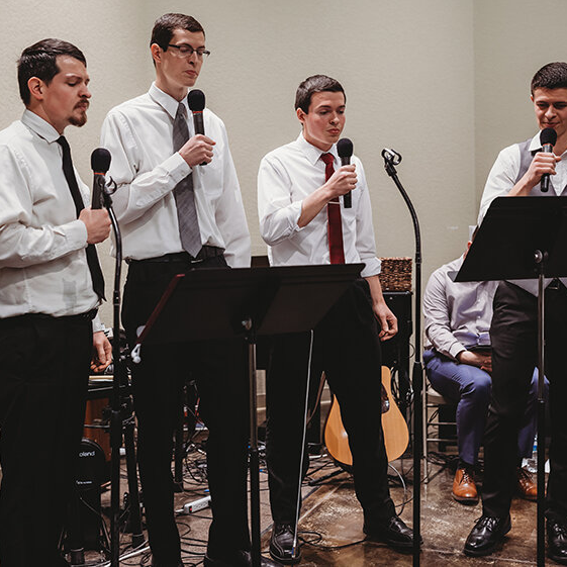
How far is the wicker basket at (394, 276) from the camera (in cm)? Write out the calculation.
Opposite edges: (396, 257), (396, 292)
True size across the line of sight ~ 20.1 cm
Size in the image = 292 - 257 = 35 px
Focal length ~ 810 px
Distance = focal length * true size / size in the image = 810 * 20.1 / 35 = 465.2 cm
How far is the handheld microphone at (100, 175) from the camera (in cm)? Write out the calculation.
Opposite edges: (100, 147), (100, 209)
True size across the line of sight ~ 16.7 cm
Size in the image = 209 - 147 = 62 px
Distance = focal length * true size / size in the image = 810 * 16.7 / 62 = 218.2 cm
